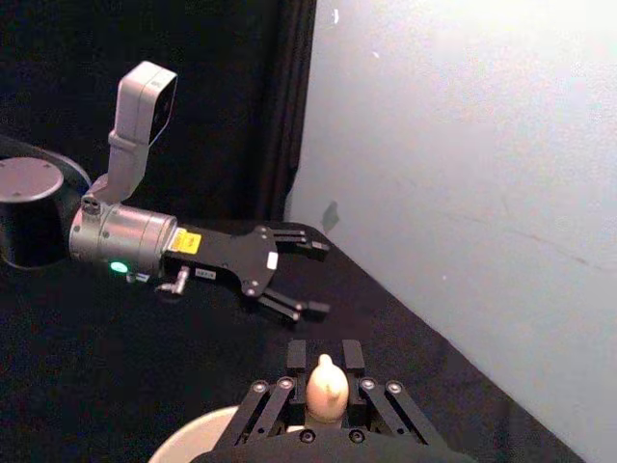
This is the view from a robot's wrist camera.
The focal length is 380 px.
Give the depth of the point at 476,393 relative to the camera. 42.2 cm
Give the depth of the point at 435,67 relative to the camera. 54.6 cm
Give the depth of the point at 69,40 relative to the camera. 72.5 cm
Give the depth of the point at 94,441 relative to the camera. 29.2 cm
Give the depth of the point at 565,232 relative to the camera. 38.6 cm
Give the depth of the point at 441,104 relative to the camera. 53.7 cm
